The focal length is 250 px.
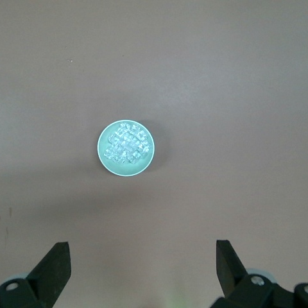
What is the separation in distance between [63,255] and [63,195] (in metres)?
0.550

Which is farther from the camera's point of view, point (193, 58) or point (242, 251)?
point (242, 251)

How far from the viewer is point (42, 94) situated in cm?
62.0

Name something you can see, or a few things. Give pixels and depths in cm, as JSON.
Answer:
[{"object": "bowl", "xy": [106, 161], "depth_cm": 60.9}]

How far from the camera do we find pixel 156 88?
0.623 m

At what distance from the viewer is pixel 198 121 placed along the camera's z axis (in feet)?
2.090

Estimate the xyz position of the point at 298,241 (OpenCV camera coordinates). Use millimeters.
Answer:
(412, 248, 690)

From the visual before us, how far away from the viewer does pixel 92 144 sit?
0.640m

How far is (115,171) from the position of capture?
23.91 inches

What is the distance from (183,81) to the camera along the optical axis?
0.622 metres

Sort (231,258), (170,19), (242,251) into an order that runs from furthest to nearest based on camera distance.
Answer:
(242,251) → (170,19) → (231,258)

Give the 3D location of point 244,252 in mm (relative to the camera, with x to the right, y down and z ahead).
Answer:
(255, 281, 691)

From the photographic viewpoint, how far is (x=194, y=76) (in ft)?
2.037

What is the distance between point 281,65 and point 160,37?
0.314 metres

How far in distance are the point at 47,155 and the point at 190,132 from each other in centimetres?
37.2

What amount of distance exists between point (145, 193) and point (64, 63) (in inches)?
15.11

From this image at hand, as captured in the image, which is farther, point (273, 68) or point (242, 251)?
point (242, 251)

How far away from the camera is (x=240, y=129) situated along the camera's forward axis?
0.642 meters
